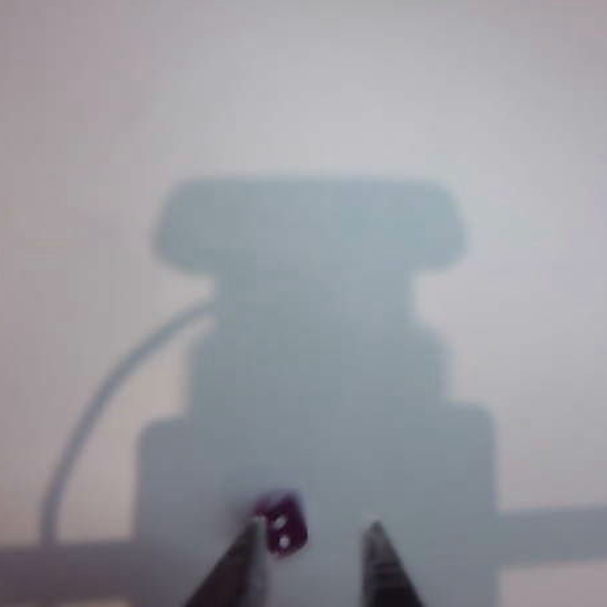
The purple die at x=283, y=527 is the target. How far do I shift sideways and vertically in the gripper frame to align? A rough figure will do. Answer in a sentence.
To center the purple die at x=283, y=527 on the tool axis, the gripper moves 1 centimetre to the left and 5 centimetres down.
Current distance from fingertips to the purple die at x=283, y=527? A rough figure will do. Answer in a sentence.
Distance from the claw tips to the purple die at x=283, y=527 is estimated at 6 centimetres.
